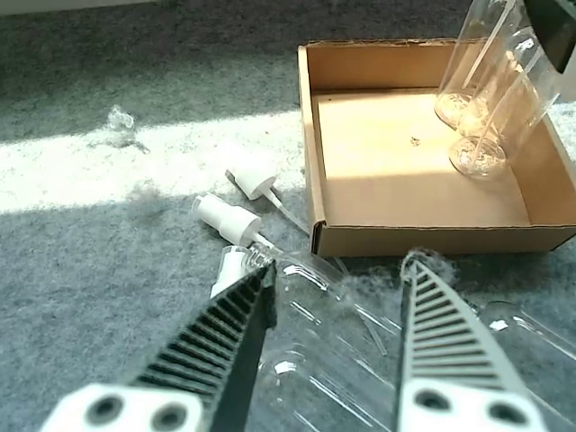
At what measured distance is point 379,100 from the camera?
0.318 metres

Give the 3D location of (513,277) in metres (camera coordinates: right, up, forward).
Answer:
(0.136, -0.038, 0.245)

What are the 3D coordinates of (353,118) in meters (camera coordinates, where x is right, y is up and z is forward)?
(0.050, 0.073, 0.308)

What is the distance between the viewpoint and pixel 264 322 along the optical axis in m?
0.125

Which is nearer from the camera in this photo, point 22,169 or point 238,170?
point 238,170

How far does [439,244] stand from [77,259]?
21.9 centimetres

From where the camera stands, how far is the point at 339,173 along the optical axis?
0.925ft

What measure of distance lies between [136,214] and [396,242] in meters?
0.167

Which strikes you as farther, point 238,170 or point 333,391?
point 238,170

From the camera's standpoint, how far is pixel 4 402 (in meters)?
0.212

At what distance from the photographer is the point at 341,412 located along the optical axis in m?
0.209

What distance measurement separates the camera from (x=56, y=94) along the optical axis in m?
0.326

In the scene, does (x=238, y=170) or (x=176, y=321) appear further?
(x=238, y=170)

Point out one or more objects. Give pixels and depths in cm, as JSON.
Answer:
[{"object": "bare bottle", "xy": [324, 310], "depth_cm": 23.5}, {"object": "carpet", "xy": [109, 298], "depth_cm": 24.1}]

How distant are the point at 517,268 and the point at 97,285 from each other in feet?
0.834

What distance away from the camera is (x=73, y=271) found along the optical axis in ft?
0.819

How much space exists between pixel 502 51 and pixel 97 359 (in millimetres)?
303

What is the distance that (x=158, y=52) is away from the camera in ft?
1.154
